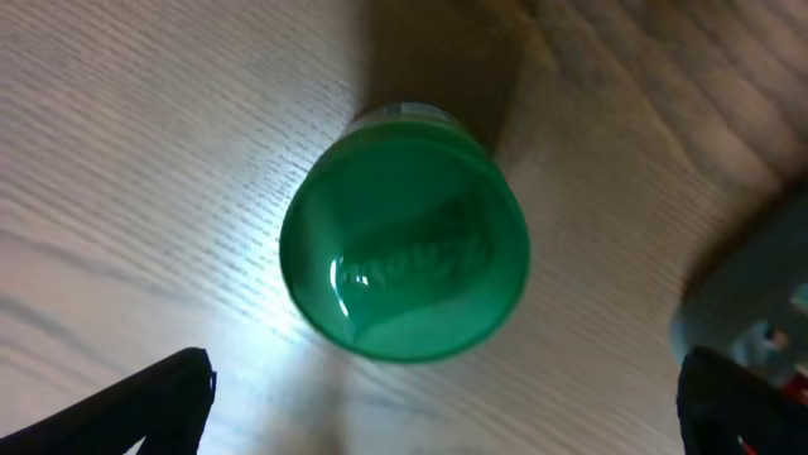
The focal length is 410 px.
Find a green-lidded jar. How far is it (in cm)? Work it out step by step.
Location: (405, 245)
Opposite edges: (319, 331), (489, 161)
Apparent size = sqrt((489 - 319)^2 + (331 - 161)^2) = 240 px
Actual size ≈ 6.5 cm
Distance = focal length * actual size / apparent size = 410 * 6.5 / 240 = 11.1 cm
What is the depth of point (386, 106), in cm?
16.1
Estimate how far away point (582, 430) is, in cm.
24.7
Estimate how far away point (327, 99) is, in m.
0.17
